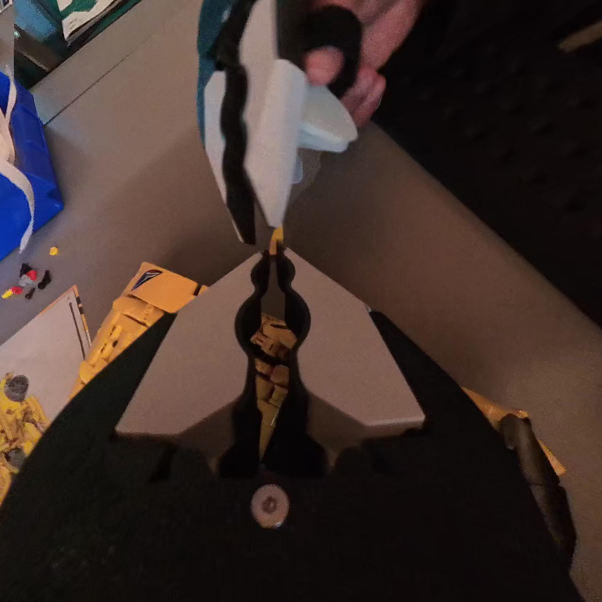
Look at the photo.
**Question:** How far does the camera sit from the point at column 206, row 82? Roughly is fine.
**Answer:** Depth: 17 cm.

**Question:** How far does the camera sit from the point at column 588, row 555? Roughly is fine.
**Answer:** Depth: 15 cm.

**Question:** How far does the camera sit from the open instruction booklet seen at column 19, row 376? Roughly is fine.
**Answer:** Depth: 28 cm.

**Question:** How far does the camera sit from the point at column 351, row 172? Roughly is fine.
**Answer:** Depth: 24 cm.

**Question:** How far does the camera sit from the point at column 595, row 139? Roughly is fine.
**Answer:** Depth: 18 cm.

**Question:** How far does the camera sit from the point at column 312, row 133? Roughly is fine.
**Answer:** Depth: 14 cm.

